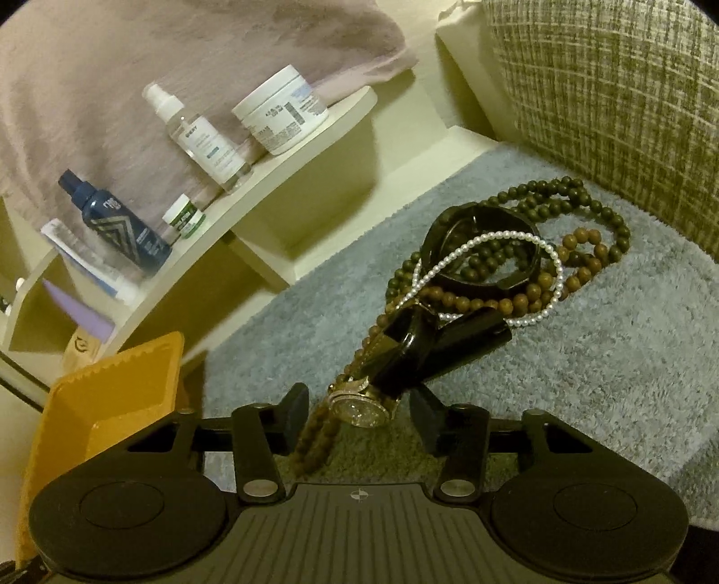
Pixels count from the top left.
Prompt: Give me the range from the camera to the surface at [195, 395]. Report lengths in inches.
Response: Somewhere near 11.8 inches.

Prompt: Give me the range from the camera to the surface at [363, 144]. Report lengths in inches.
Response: Somewhere near 12.3 inches.

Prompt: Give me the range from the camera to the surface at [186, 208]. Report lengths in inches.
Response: Somewhere near 10.5 inches.

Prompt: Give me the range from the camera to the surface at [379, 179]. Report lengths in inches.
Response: Somewhere near 13.3 inches.

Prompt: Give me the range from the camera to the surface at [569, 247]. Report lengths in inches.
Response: Somewhere near 5.4 inches.

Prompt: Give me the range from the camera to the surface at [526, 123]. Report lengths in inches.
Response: Somewhere near 7.9 inches.

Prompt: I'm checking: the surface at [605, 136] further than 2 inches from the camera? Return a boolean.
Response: True

